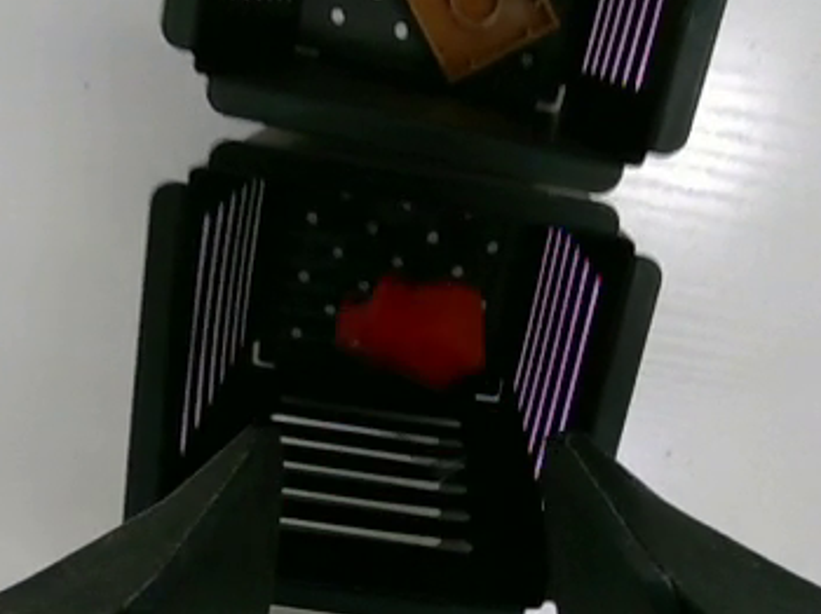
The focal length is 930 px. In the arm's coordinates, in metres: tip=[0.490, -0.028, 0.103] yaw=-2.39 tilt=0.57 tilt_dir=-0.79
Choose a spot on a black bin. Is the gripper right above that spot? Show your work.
Black bin: at (414, 509)
Where the gripper would land: (421, 271)
Error right in the picture ≈ -0.001 m
Error up in the picture ≈ -0.036 m
Picture right, in the arm's axes = (cos(yaw), sin(yaw)) = (cos(-2.39), sin(-2.39)) = (-0.731, -0.683)
Picture up, in the arm's axes = (-sin(yaw), cos(yaw)) = (0.683, -0.731)
Move = error right × picture right + error up × picture up = -0.001 × (-0.731, -0.683) + (-0.036) × (0.683, -0.731) = (-0.024, 0.027) m
New position = tip + move = (0.490, -0.028) + (-0.024, 0.027) = (0.466, -0.001) m
Distance to move = √((-0.024)² + 0.027²) = 0.036 m
Lined up (within 0.02 m)? 0.036 ≥ 0.02, so no
